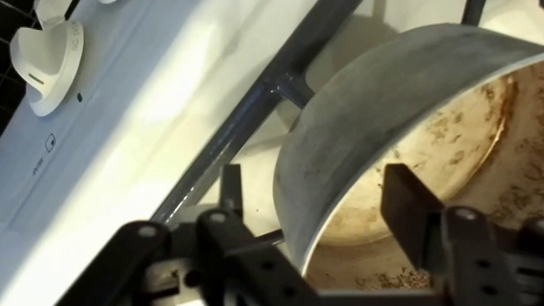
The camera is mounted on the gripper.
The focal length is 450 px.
Input: What is the depth value of the burner grate near 260,102, in cm? Write numbers in words.
Output: twenty-three centimetres
Input: If I drew a straight line from the point at 340,153 to the burner grate near 260,102, how long would it be, in cm? Write numbers in words.
Output: seven centimetres
Input: the depth at the point at 340,153, in cm? Write numbers in words.
Output: seventeen centimetres
Input: How far away does the point at 385,250 sit from the point where this was shot, in cm? Write numbers in words.
Output: twenty-eight centimetres
